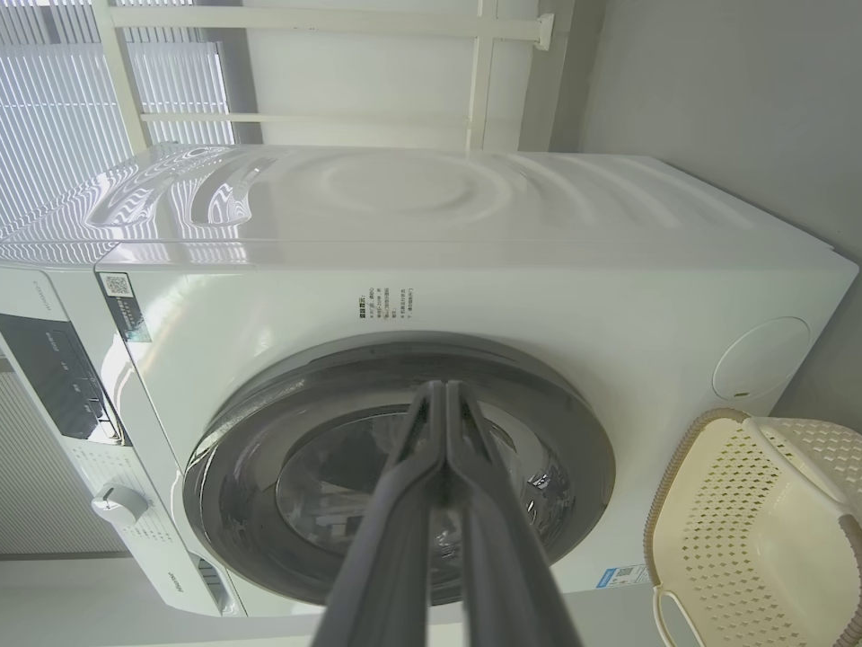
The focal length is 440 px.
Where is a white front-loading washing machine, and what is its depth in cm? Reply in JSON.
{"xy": [232, 302], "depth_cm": 36.8}
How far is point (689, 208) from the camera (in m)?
0.518
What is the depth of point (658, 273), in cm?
38.9
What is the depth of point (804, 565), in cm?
50.9
